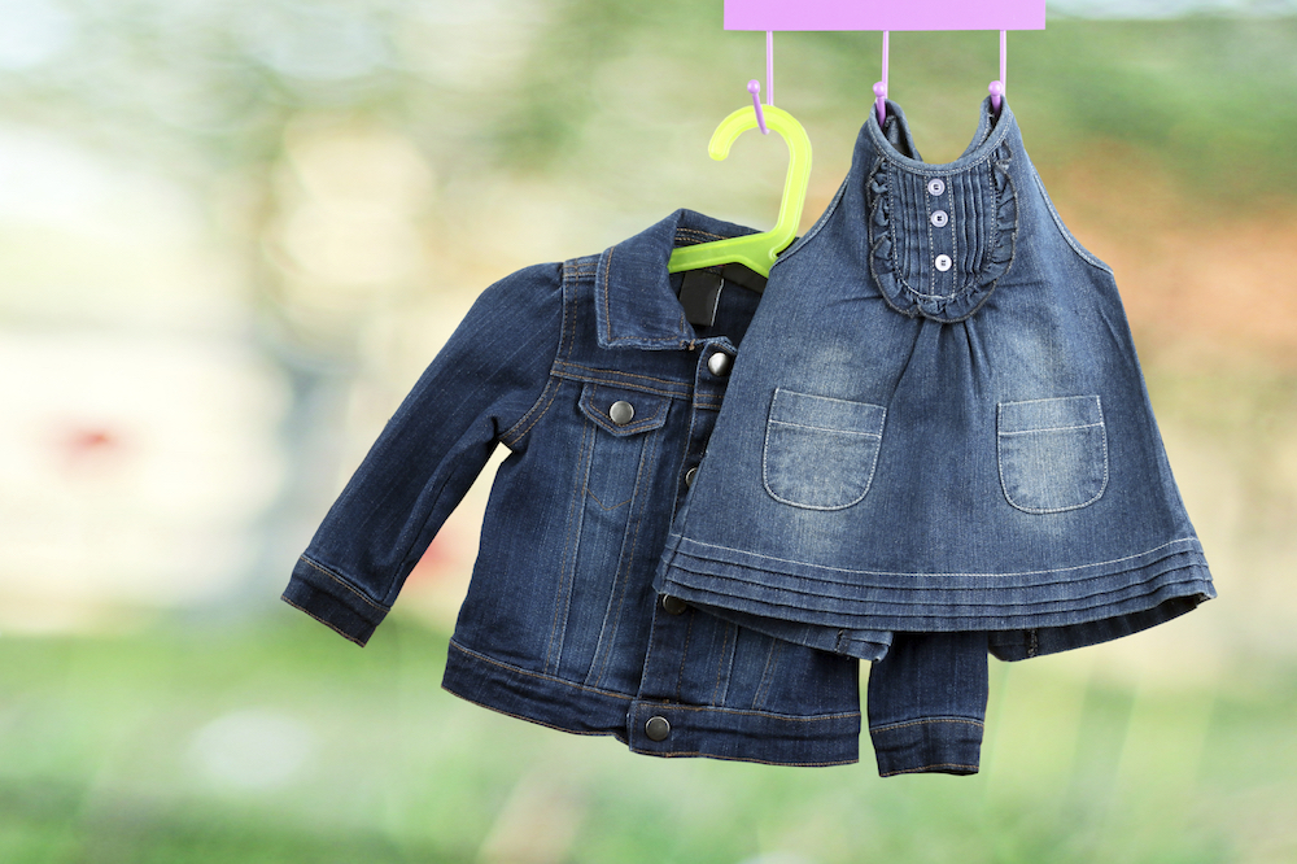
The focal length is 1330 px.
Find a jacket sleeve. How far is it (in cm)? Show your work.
Location: (431, 454)
Edges: (319, 620), (558, 265)
Size in pixels = sqrt((558 - 319)^2 + (620 - 265)^2) = 428 px
True size: about 26.6 cm
Depth = focal length * true size / size in pixels = 1330 * 26.6 / 428 = 82.7 cm
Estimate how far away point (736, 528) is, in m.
0.750
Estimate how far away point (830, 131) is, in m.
1.058
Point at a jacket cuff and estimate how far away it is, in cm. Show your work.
Location: (929, 746)
Edges: (874, 749), (981, 744)
Size in pixels = sqrt((981 - 874)^2 + (749 - 744)^2) = 107 px
True size: about 6.3 cm
Depth = focal length * true size / size in pixels = 1330 * 6.3 / 107 = 78.3 cm
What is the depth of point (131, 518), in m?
1.080
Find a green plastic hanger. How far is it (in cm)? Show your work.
Location: (789, 206)
Edges: (732, 262), (787, 113)
Size in pixels = sqrt((787 - 732)^2 + (262 - 113)^2) = 159 px
True size: about 9.6 cm
Depth = focal length * true size / size in pixels = 1330 * 9.6 / 159 = 80.3 cm
